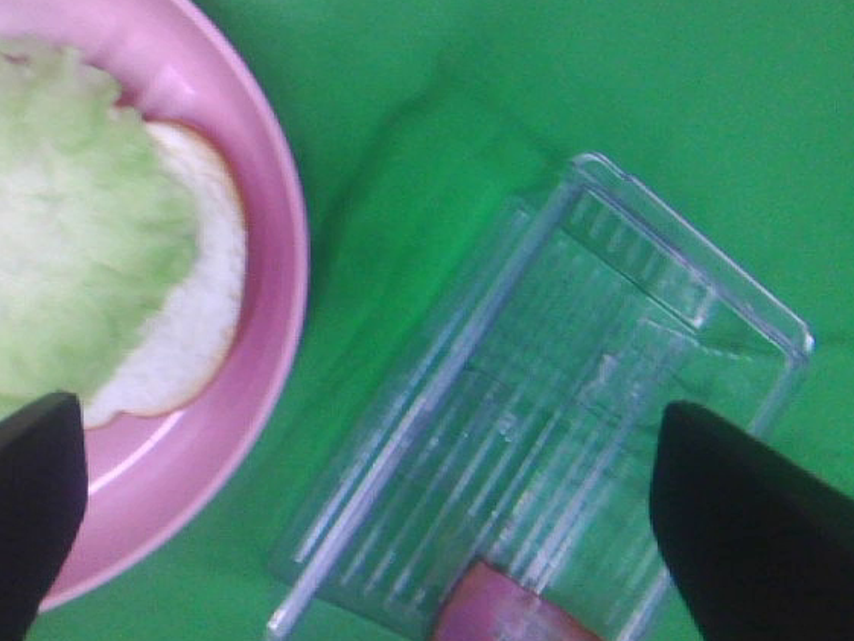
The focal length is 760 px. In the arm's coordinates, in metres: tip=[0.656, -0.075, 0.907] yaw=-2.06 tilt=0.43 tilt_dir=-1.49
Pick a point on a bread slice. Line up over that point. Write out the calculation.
Bread slice: at (189, 335)
Going straight down, the gripper lands at: (221, 306)
Gap right in the image ≈ -0.010 m
Gap up in the image ≈ -0.009 m
Image right, in the arm's axes = (cos(yaw), sin(yaw)) = (cos(-2.06), sin(-2.06)) = (-0.470, -0.883)
Image up, in the arm's axes = (-sin(yaw), cos(yaw)) = (0.883, -0.470)
Move = gap right · image right + gap up · image up = -0.010 · (-0.470, -0.883) + (-0.009) · (0.883, -0.470) = (-0.003, 0.013) m
Goal = tip + move = (0.656, -0.075) + (-0.003, 0.013) = (0.653, -0.062) m
Distance to move = √((-0.003)² + 0.013²) = 0.013 m
Already lined up (within 0.02 m)? 0.013 < 0.02, so yes
